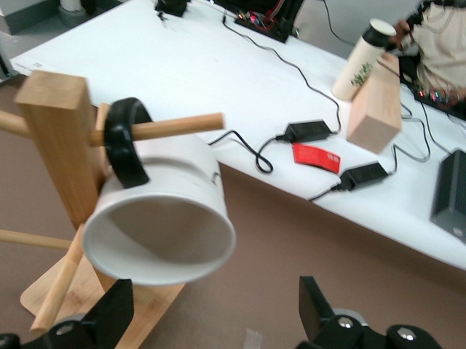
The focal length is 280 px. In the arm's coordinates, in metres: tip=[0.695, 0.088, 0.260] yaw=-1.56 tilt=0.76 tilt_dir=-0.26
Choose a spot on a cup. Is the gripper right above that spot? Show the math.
Cup: pixel (161, 232)
Where the gripper would land: (181, 340)
Error right in the image ≈ -0.037 m
Error up in the image ≈ 0.049 m
Image right, in the arm's axes = (cos(yaw), sin(yaw)) = (cos(-1.56), sin(-1.56)) = (0.011, -1.000)
Image up, in the arm's axes = (-sin(yaw), cos(yaw)) = (1.000, 0.011)
Move = error right × image right + error up × image up = -0.037 × (0.011, -1.000) + 0.049 × (1.000, 0.011) = (0.049, 0.038) m
Goal = tip + move = (0.695, 0.088) + (0.049, 0.038) = (0.744, 0.126) m
Distance to move = √(0.049² + 0.038²) = 0.062 m
Lined up (within 0.02 m)? 0.062 ≥ 0.02, so no
